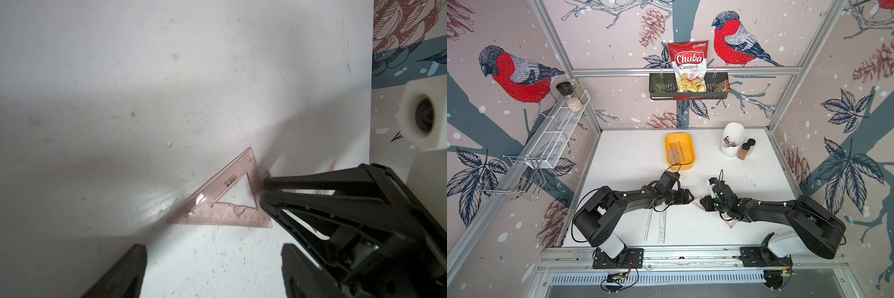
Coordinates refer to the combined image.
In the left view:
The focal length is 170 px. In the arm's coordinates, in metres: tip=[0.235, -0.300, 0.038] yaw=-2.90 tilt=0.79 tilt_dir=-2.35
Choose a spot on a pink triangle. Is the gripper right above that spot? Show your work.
Pink triangle: pixel (224, 216)
Spot straight below the gripper: (188, 230)
Offset right in the picture: about 0.034 m
Offset up in the picture: about 0.000 m
Picture right, in the arm's axes = (cos(yaw), sin(yaw)) = (cos(-2.90), sin(-2.90)) = (-0.971, -0.239)
Picture up, in the arm's axes = (-sin(yaw), cos(yaw)) = (0.239, -0.971)
Move = offset right * picture right + offset up * picture up = 0.034 * (-0.971, -0.239) + 0.000 * (0.239, -0.971) = (-0.033, -0.008) m
Goal = tip + move = (0.235, -0.300) + (-0.033, -0.008) = (0.202, -0.308) m
Distance to move = sqrt((-0.033)^2 + (-0.008)^2) = 0.034 m
Lined up (within 0.02 m)? 0.034 >= 0.02, so no
